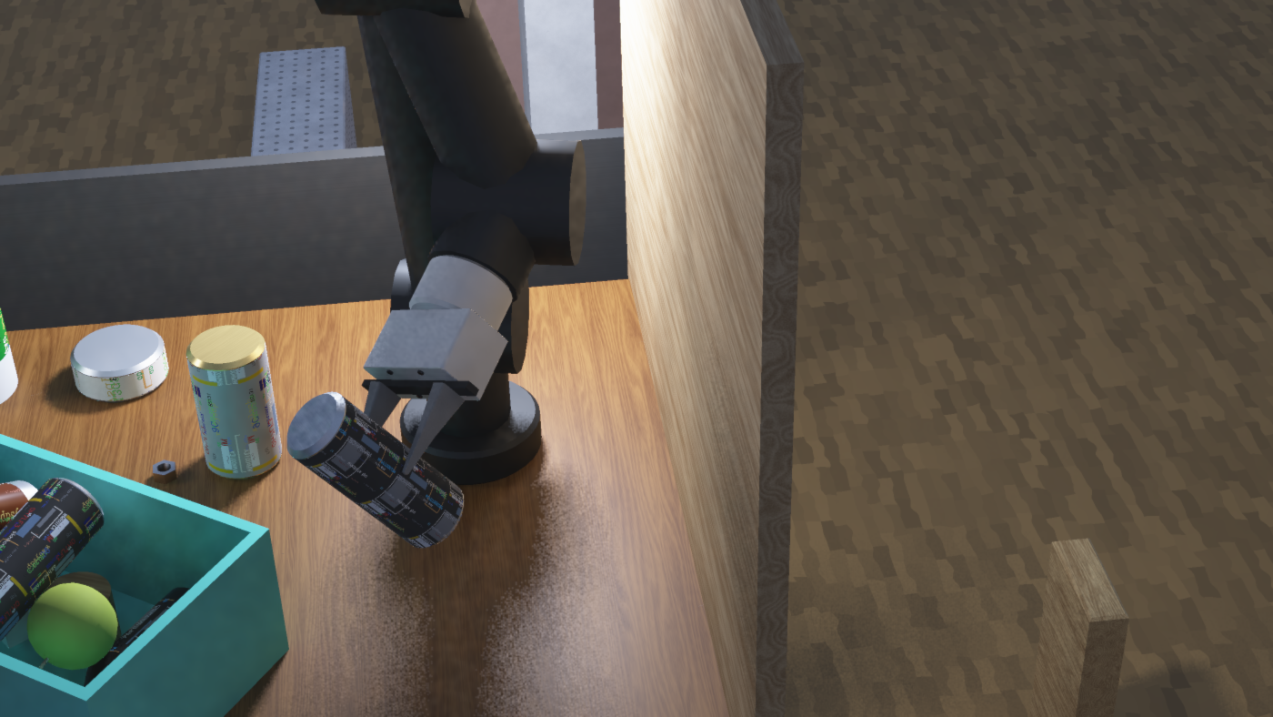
Between the nut @ 165,471 and the can @ 374,470, the greater distance from the camera belongs to the nut.
Seen from the camera, pixel 347,22 lies at a depth of 469 centimeters.
From the viewpoint of this photo, pixel 928,286 is 365 centimeters away.
The photo places pixel 6,377 at a depth of 177 centimeters.
Weighing pixel 319,41 against pixel 6,582 for camera distance, the nearer is pixel 6,582.
Measured from the camera, pixel 54,467 is 150 centimeters away.
